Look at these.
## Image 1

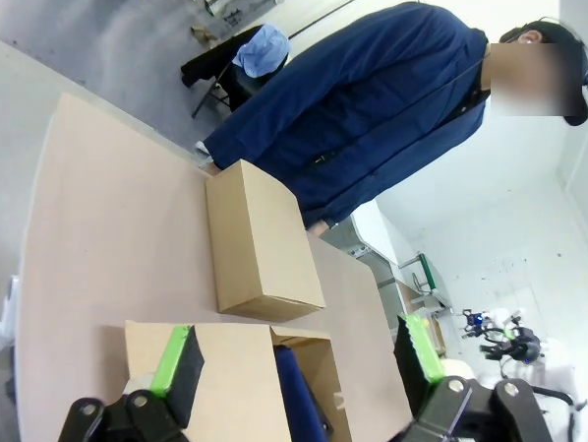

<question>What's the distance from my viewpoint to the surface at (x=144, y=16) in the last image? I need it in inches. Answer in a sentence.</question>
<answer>Its depth is about 82.1 inches.</answer>
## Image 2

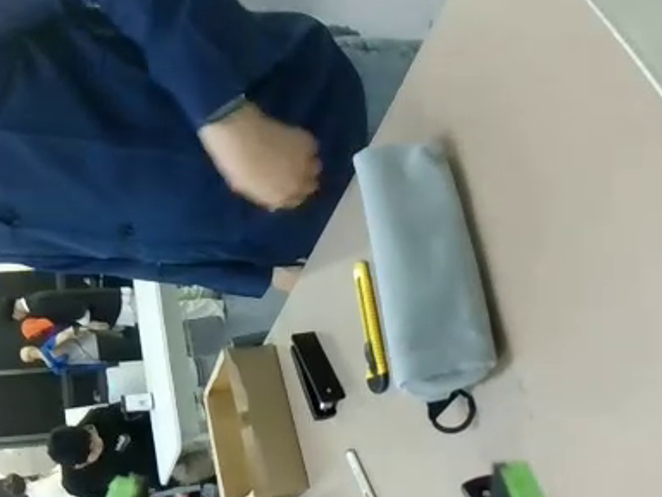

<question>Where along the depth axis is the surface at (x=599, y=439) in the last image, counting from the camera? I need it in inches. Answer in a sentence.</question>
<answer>That's 15.0 inches.</answer>
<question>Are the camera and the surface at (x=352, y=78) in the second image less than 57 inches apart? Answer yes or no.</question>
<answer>Yes</answer>
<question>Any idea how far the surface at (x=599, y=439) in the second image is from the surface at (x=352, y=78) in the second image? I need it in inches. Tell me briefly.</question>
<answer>Best guess: 22.1 inches.</answer>
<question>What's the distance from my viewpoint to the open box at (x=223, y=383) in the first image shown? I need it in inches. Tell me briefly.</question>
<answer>Maybe 14.4 inches.</answer>
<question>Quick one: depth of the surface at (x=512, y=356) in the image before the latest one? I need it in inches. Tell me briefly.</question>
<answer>Around 30.6 inches.</answer>
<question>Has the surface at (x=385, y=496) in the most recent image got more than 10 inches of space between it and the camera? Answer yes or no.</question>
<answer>Yes</answer>
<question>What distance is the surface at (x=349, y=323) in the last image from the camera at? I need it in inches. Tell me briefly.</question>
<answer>29.0 inches.</answer>
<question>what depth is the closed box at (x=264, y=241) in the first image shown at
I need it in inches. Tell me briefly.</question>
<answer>Looks like 21.0 inches.</answer>
